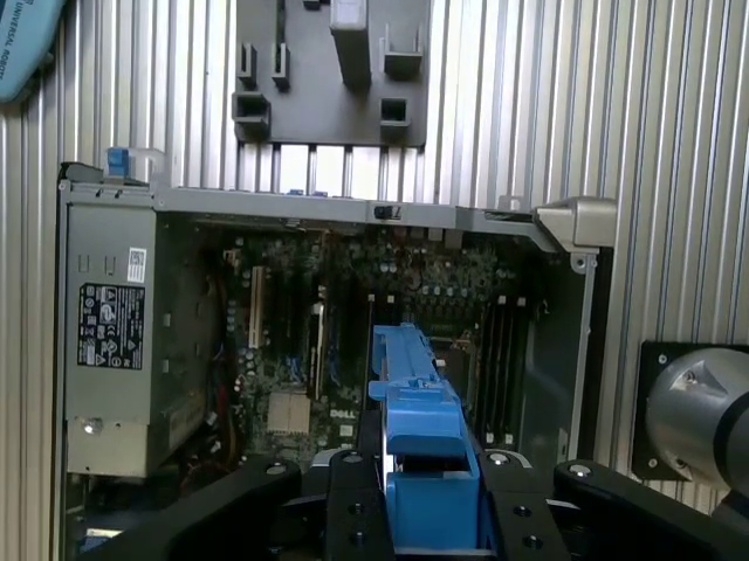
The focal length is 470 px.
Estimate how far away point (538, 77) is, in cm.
51.1
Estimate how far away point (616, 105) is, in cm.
51.1
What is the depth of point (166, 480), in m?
0.446
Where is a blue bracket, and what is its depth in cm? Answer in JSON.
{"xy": [433, 505], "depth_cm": 10.8}
